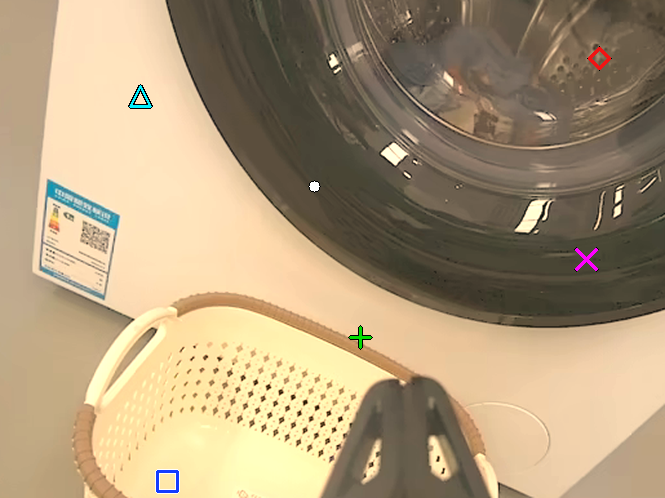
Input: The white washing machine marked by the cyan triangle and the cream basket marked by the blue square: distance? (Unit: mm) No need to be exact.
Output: 305 millimeters
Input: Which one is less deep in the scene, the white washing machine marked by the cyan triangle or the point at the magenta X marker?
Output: the point at the magenta X marker
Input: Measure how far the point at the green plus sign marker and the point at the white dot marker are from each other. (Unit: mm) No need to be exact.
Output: 168 millimeters
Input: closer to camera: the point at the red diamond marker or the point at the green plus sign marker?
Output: the point at the red diamond marker
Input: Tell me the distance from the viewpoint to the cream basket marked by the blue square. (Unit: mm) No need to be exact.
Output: 528 millimeters
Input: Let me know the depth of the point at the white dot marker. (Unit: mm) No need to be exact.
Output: 453 millimeters
